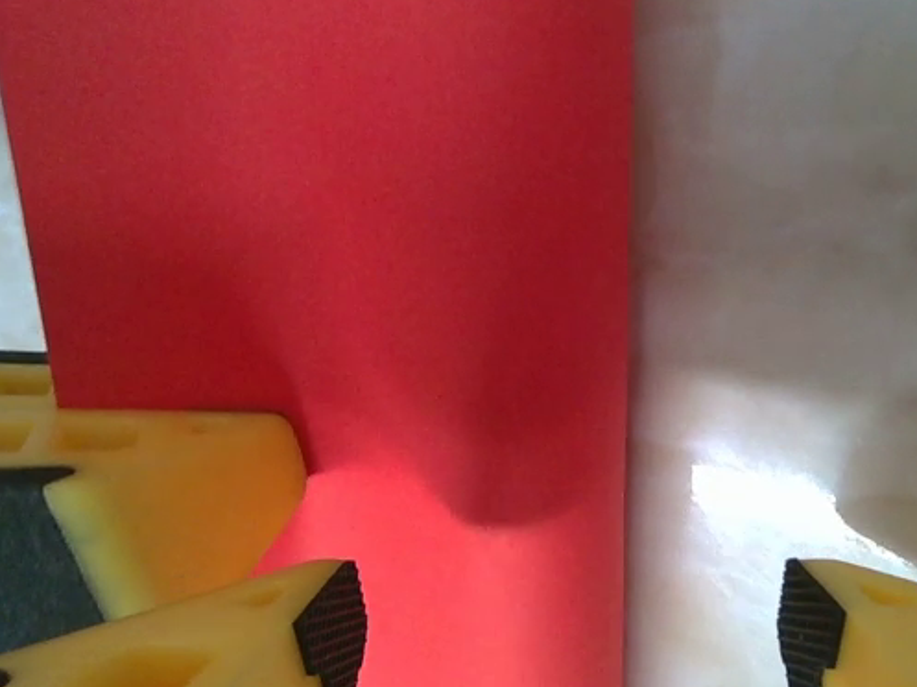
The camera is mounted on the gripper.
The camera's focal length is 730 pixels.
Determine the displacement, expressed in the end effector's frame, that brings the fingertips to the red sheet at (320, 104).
left: 3.6 cm, up: 5.5 cm, forward: 3.9 cm
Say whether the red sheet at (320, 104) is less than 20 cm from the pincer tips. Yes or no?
yes
